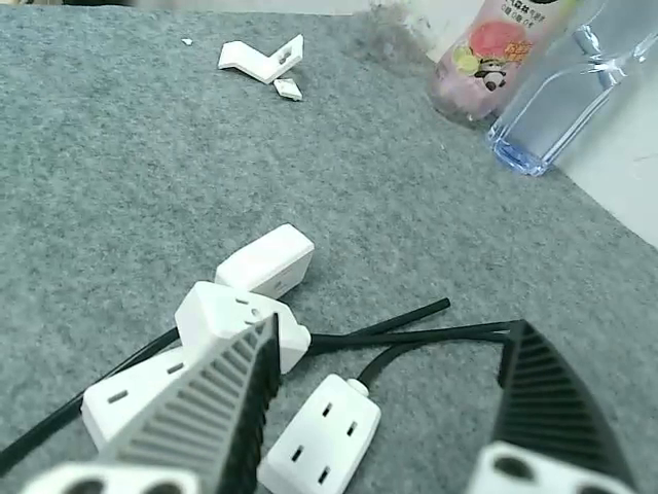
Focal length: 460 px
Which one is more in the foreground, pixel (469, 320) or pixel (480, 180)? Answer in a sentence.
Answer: For pixel (469, 320) versus pixel (480, 180), closer to the camera is pixel (469, 320).
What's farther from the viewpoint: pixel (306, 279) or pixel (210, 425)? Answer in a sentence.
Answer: Of the pair pixel (306, 279) and pixel (210, 425), the one farther out is pixel (306, 279).
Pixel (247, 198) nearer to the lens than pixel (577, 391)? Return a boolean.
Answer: False
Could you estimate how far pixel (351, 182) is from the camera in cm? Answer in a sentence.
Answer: From the lens, pixel (351, 182) is about 26.2 cm away.
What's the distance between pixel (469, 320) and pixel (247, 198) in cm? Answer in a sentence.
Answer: Measured in 3D, the distance from pixel (469, 320) to pixel (247, 198) is 12.7 cm.
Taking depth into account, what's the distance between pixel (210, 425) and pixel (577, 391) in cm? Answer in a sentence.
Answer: The actual distance between pixel (210, 425) and pixel (577, 391) is close to 7.3 cm.
